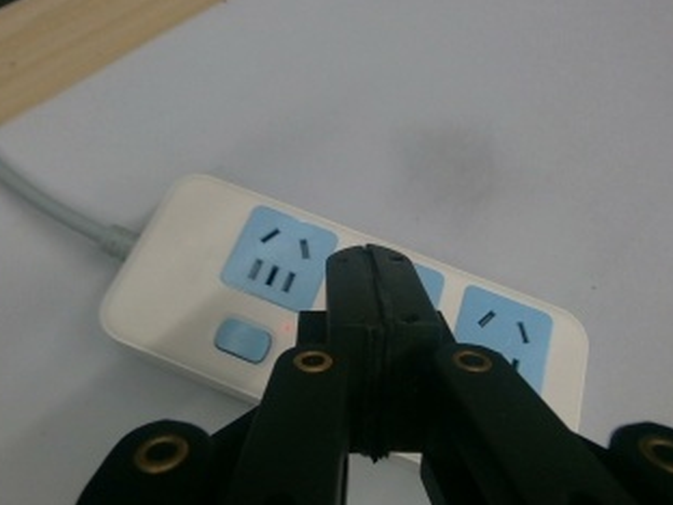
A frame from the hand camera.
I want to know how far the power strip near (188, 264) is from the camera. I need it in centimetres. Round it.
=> About 16 cm.
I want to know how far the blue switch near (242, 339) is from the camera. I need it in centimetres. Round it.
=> It's 16 cm away.
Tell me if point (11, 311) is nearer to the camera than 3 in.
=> no
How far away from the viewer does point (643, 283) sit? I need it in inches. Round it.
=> The depth is 9 in.
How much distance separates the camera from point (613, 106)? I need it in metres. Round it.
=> Around 0.26 m.
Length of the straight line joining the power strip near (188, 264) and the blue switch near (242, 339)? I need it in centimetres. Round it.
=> I'd say 3 cm.
